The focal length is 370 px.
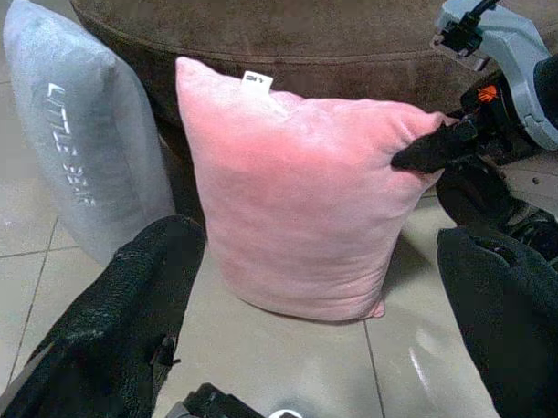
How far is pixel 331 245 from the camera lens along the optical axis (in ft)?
1.349

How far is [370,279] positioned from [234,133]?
0.259 m

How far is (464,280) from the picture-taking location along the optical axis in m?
0.088

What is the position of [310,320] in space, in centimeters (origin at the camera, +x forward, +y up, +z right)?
(60.9, -18.3, 5.3)

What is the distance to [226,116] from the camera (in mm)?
355

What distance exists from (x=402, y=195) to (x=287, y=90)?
165 millimetres

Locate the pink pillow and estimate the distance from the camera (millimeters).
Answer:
[294,198], 368 millimeters

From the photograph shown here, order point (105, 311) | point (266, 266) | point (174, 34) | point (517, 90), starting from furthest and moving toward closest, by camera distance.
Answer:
point (266, 266), point (174, 34), point (517, 90), point (105, 311)

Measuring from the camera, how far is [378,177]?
336mm

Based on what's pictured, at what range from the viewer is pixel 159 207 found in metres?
0.536

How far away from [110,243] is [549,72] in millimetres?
516

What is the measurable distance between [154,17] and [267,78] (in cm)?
15.0

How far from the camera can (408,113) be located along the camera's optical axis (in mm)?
312

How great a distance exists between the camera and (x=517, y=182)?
34.8 centimetres

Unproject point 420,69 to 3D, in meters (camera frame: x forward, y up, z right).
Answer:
(0.360, 0.136, 0.139)

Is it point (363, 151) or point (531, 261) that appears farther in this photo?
point (363, 151)

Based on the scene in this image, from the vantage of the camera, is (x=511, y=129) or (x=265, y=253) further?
(x=265, y=253)

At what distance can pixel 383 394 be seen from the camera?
556 millimetres
